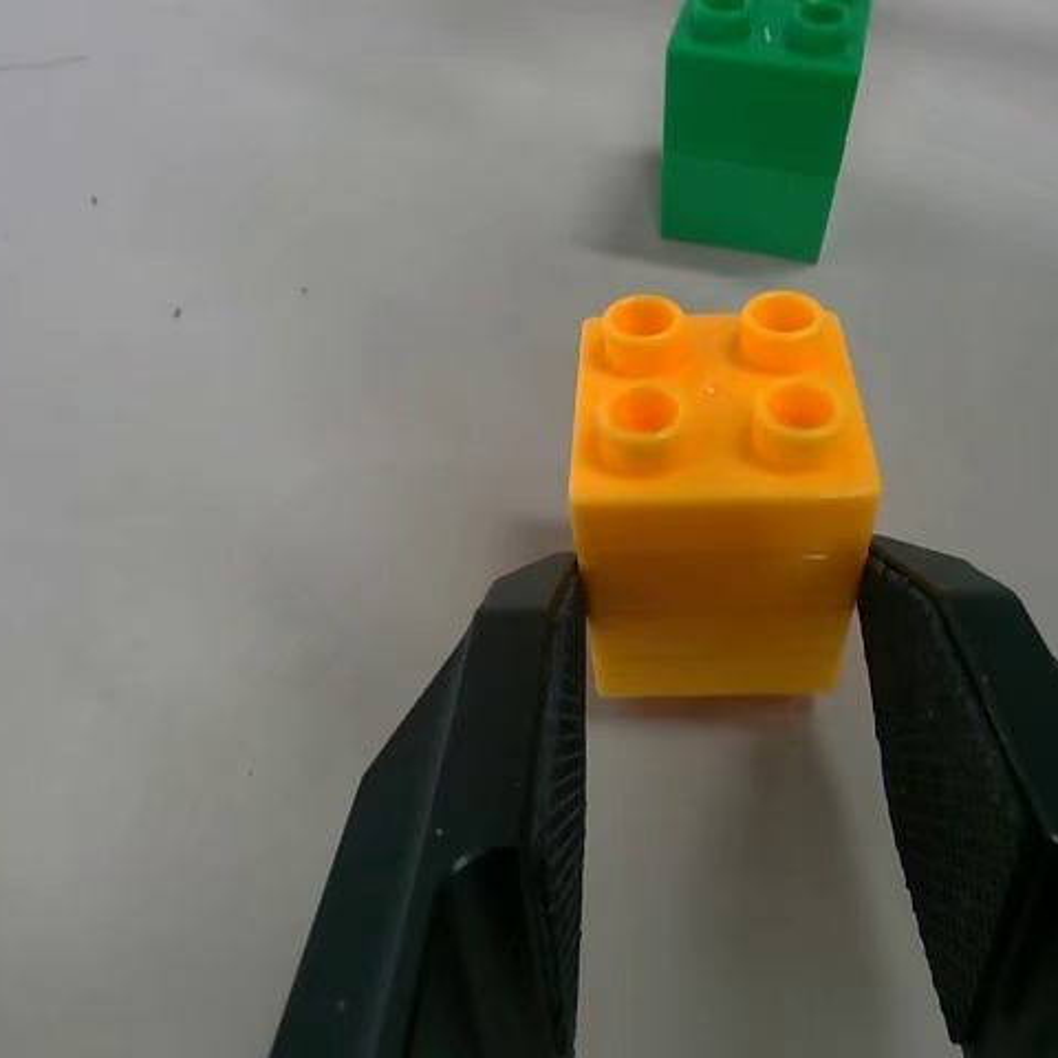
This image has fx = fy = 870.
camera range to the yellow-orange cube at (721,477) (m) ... 0.088
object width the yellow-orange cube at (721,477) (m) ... 0.030
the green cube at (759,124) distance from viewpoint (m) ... 0.143
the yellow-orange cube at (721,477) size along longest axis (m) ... 0.046
